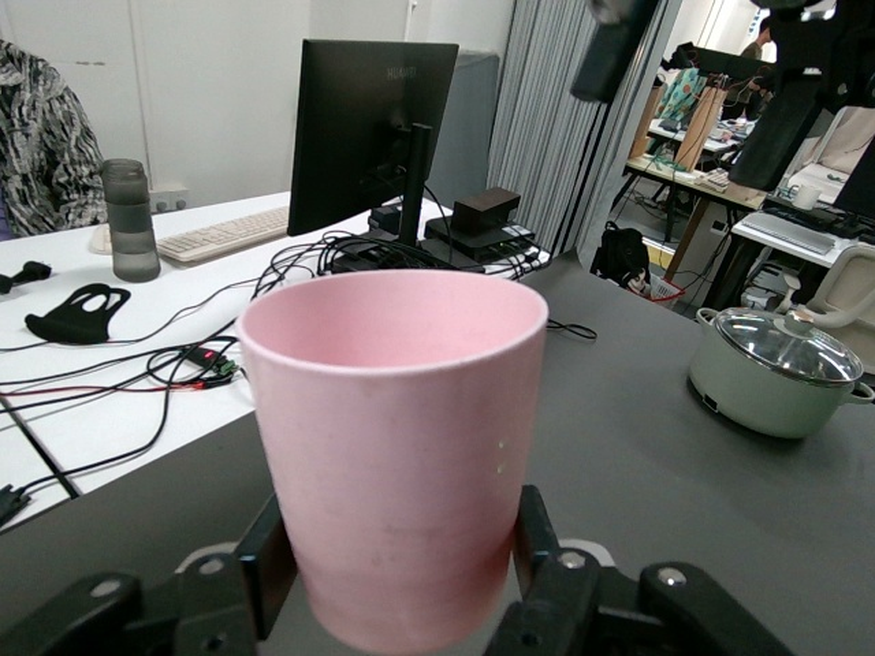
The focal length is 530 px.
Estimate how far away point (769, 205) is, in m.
2.300
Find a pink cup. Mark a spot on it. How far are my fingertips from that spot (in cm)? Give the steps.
Where the fingertips would meet: at (408, 533), depth ≈ 16.4 cm
Pink cup: at (397, 379), depth ≈ 9.2 cm
Forward = object depth - fingertip depth = 9.2 - 16.4 = -7.2 cm
Right of the fingertips ≈ 0.3 cm
Down from the fingertips ≈ -5.4 cm
Distance = sqrt(forward^2 + right^2 + down^2) = sqrt((-7.2)^2 + 0.3^2 + (-5.4)^2) = 9.0 cm
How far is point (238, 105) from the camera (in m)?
2.325
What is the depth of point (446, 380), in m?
0.094
